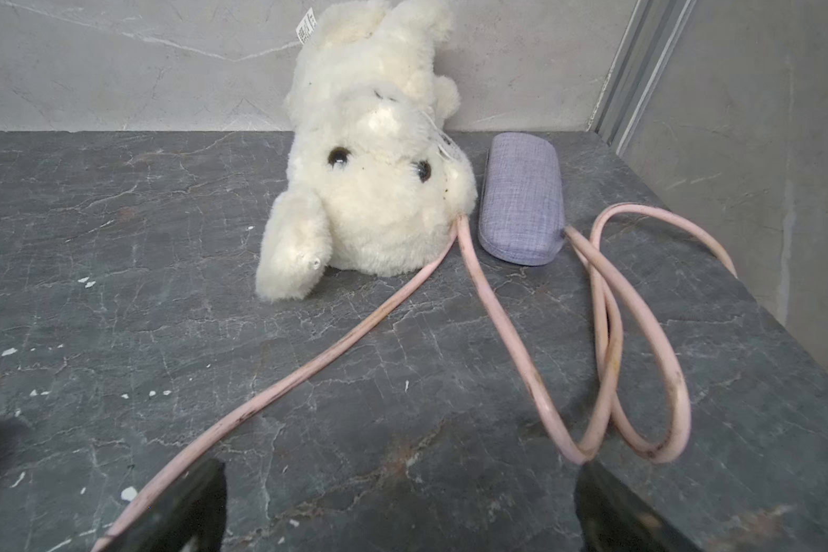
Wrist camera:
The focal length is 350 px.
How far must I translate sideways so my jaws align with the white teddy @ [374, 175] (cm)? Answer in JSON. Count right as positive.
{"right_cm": -2.0}

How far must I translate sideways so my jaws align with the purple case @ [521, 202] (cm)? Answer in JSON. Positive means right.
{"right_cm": 8.4}

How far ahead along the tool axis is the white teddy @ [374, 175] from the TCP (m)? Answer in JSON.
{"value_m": 0.133}

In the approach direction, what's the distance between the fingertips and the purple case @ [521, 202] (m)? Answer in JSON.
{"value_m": 0.199}

